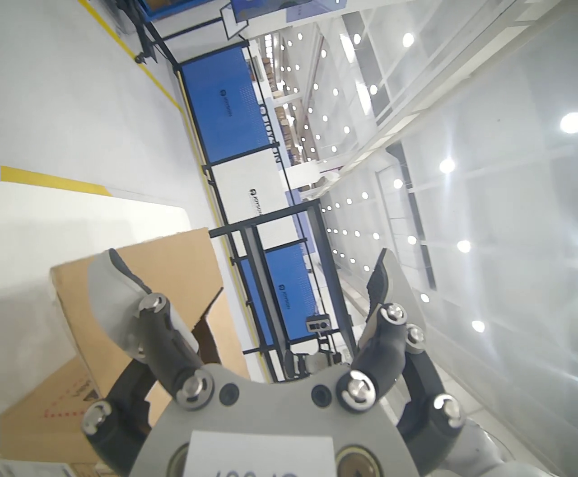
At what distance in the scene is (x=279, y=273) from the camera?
3172 millimetres

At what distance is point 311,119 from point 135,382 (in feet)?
22.25

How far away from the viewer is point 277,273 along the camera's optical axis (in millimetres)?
3177

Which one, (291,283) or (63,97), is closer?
(63,97)

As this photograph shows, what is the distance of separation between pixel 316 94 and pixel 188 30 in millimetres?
4057

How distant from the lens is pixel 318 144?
19.807 feet

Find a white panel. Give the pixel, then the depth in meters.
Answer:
(252, 196), 3.046 meters

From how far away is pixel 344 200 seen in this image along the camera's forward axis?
6520 mm

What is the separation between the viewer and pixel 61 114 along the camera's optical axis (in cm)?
101.4

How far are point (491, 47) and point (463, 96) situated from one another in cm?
91.0

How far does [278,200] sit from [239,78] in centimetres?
178.7

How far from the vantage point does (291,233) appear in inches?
122.35

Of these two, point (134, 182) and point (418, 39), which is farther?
point (418, 39)

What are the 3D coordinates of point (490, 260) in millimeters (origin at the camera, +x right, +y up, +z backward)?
(4137, -345, -3950)

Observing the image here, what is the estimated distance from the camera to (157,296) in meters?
0.08

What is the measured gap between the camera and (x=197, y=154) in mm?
3007

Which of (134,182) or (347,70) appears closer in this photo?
(134,182)

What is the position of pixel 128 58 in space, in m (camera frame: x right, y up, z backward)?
(-1.339, 1.666, -1.820)
